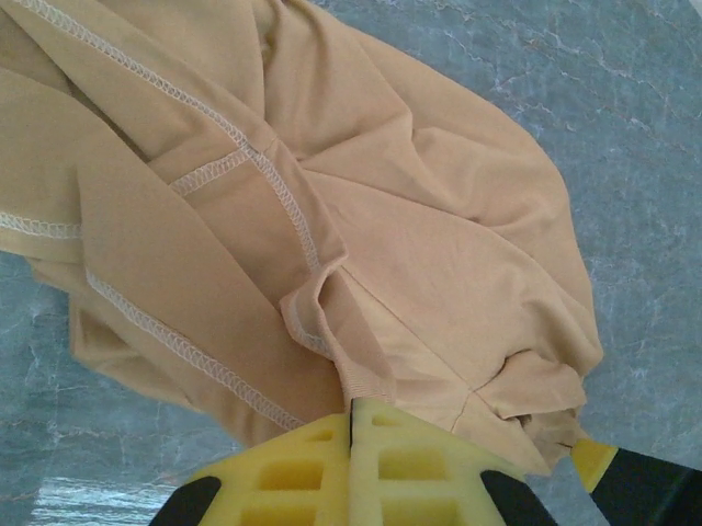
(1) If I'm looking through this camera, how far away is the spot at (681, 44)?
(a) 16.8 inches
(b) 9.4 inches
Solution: a
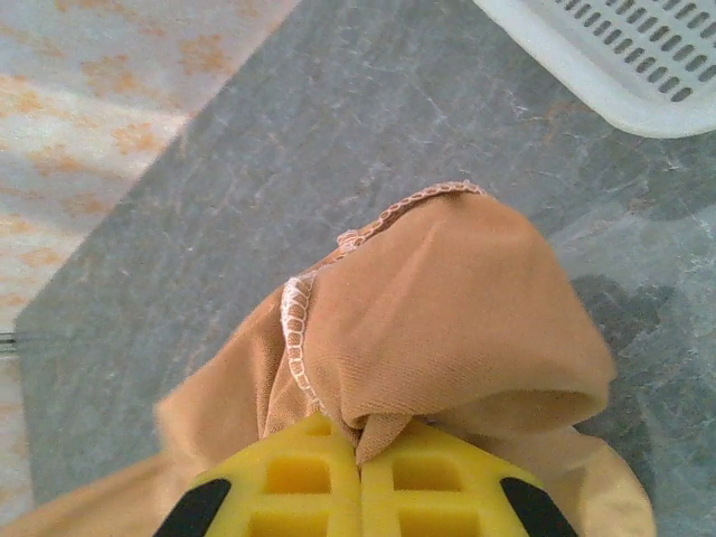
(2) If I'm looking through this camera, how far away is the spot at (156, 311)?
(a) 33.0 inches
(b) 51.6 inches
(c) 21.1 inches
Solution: c
